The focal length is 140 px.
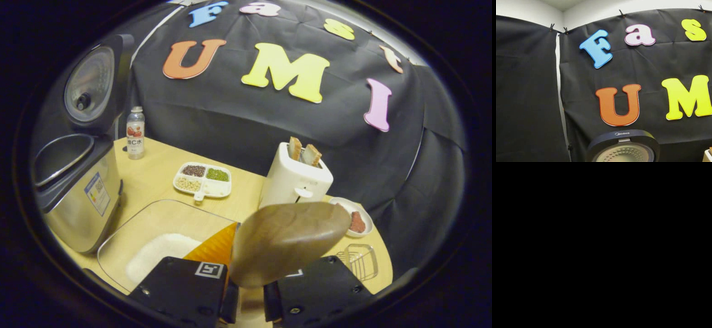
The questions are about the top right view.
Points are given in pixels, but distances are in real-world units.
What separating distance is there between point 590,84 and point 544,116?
424 millimetres

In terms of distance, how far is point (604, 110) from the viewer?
0.905 m

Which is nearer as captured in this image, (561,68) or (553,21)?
(561,68)

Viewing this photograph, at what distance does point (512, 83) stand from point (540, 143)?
48.7cm

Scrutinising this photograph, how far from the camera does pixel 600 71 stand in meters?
1.002

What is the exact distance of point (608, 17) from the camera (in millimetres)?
1100

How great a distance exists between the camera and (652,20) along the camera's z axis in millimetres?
953

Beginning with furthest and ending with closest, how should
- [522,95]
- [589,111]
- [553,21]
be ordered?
1. [553,21]
2. [589,111]
3. [522,95]

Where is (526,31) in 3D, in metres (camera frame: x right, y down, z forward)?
(-0.573, -0.478, 0.869)

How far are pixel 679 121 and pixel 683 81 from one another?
0.275 metres

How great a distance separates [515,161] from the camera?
0.536 meters

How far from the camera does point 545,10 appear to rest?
1.677 meters

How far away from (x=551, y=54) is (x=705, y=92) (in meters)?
1.169

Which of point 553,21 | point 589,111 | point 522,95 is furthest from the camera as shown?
point 553,21

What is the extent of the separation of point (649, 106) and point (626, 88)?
19.8 cm

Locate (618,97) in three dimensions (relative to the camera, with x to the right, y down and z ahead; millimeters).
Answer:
(100, 125, 897)

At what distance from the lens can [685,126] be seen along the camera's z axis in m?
0.658

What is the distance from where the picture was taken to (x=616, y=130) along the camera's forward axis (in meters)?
0.844

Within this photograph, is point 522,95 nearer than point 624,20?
Yes

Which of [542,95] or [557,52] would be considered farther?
[557,52]

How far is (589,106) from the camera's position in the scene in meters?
0.957

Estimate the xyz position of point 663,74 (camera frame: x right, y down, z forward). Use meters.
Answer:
(0.384, -0.063, 0.819)

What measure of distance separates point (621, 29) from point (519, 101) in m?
0.952
